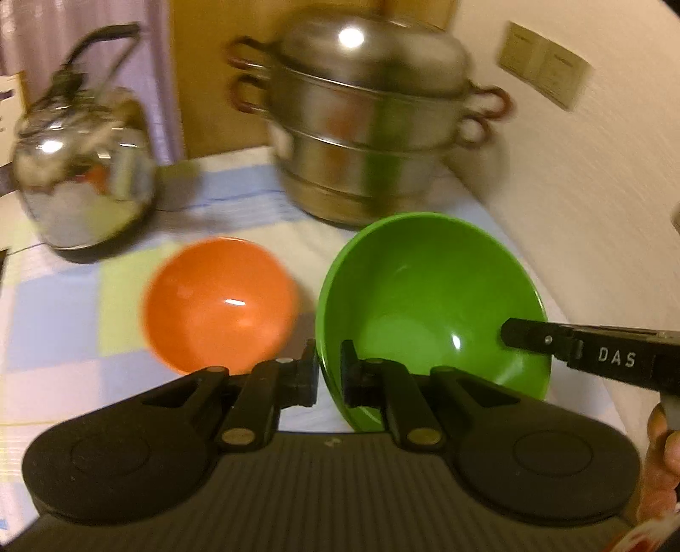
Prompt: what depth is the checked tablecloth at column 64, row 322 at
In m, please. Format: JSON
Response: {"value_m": 0.290}

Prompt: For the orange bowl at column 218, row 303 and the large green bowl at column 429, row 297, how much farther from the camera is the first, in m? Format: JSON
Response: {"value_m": 0.119}

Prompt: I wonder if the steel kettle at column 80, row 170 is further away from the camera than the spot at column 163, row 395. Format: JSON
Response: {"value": true}

